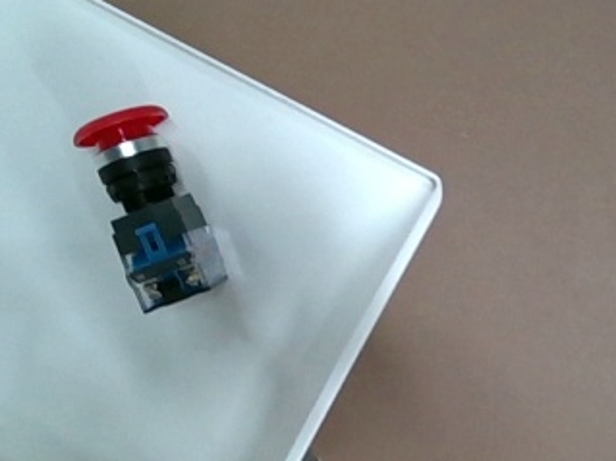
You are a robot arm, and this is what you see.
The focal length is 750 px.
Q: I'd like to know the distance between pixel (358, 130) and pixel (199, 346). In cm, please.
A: About 18.8 cm apart.
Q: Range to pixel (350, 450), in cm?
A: About 46.6 cm from the camera.
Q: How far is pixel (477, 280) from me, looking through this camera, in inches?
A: I'd estimate 17.8 in.
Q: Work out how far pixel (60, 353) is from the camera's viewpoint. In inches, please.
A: It's about 13.6 in away.
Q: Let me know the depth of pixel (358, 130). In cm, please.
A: 46.4 cm from the camera.
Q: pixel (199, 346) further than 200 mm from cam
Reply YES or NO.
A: YES
